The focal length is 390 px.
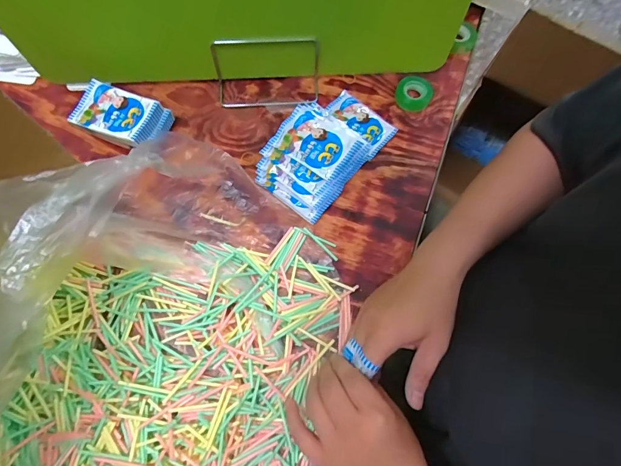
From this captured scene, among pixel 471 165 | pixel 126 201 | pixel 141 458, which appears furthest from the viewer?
pixel 471 165

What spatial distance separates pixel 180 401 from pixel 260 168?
0.30 meters

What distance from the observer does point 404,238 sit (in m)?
0.52

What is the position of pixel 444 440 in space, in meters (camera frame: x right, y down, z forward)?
(0.155, 0.238, 0.449)

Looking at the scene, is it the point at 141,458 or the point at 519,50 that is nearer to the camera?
the point at 141,458

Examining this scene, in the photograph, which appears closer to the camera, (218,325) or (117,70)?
(218,325)

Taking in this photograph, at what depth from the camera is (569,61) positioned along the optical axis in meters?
0.59

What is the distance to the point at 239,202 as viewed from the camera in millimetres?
509

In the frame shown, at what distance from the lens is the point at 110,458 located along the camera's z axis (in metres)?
0.40

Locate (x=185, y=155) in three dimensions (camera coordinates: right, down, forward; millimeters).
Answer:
(-140, -87, 436)

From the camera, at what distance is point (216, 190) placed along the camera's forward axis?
508 mm

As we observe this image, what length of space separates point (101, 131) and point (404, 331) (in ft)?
1.50

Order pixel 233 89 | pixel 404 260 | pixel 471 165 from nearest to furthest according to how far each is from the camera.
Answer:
1. pixel 404 260
2. pixel 233 89
3. pixel 471 165

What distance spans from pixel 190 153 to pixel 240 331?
0.21 meters

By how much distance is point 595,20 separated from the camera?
1.52 m

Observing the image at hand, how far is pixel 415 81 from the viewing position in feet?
1.91

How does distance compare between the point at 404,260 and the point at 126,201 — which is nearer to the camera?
the point at 126,201

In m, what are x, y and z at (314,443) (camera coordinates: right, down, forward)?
(0.004, 0.178, 0.330)

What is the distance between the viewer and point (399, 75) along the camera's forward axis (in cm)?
59.6

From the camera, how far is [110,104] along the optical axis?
1.738 ft

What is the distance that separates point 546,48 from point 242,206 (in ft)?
1.67

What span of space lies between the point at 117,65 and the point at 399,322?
1.683 ft

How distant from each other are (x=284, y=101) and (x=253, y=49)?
3.35 inches
